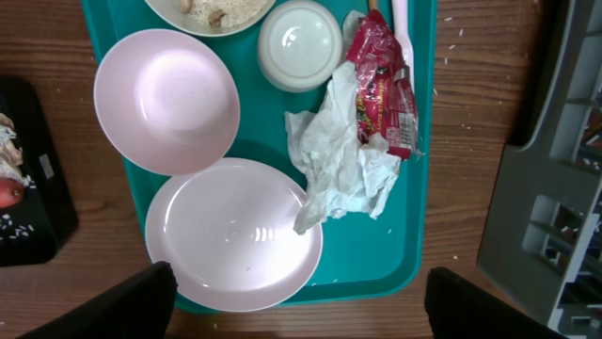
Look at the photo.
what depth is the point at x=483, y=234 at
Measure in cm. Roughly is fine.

36cm

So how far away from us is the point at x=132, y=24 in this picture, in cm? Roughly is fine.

27cm

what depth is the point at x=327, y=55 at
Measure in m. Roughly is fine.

0.21m

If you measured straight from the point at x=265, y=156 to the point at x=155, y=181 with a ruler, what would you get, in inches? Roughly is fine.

5in

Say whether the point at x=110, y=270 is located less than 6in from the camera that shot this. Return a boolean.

false

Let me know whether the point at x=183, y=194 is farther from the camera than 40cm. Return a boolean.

false

